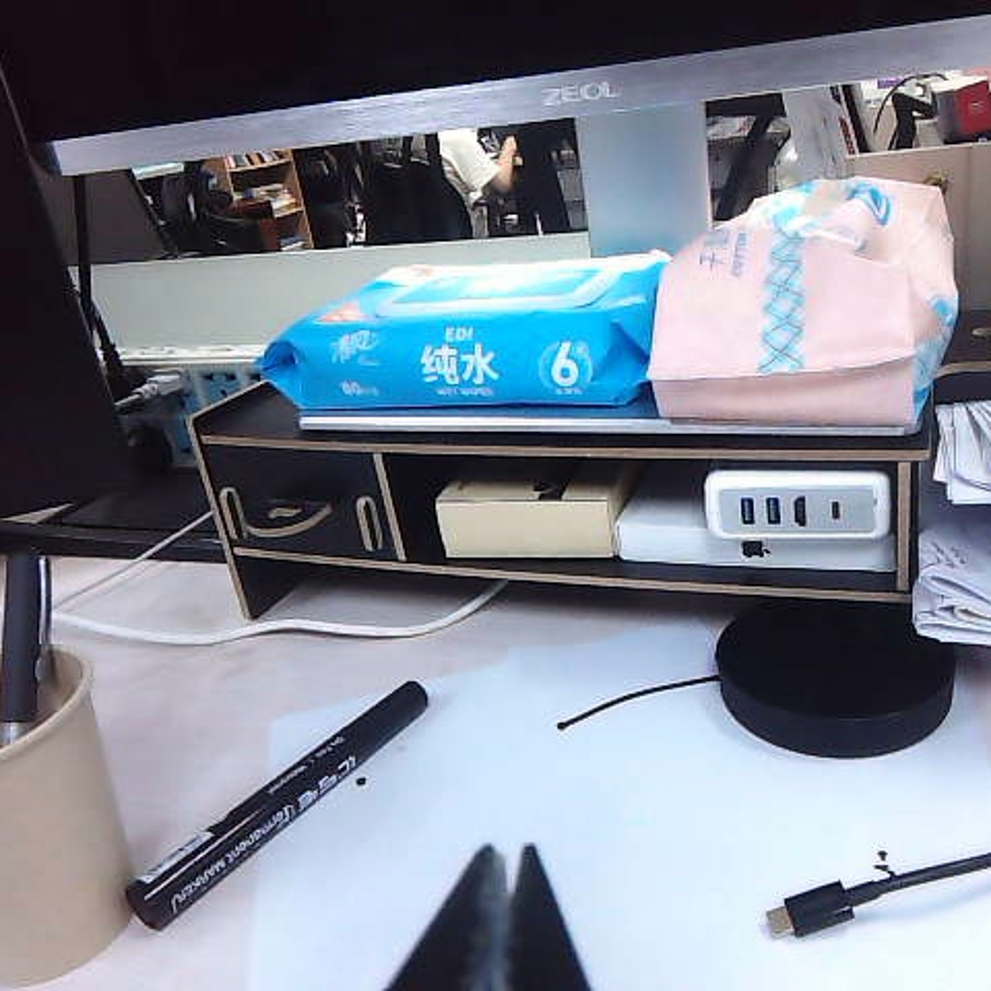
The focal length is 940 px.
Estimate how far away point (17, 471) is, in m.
0.568
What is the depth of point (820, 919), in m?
0.292
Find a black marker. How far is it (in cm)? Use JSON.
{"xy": [211, 855], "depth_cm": 33.8}
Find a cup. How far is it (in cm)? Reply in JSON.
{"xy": [34, 866], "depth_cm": 29.4}
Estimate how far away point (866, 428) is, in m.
0.373
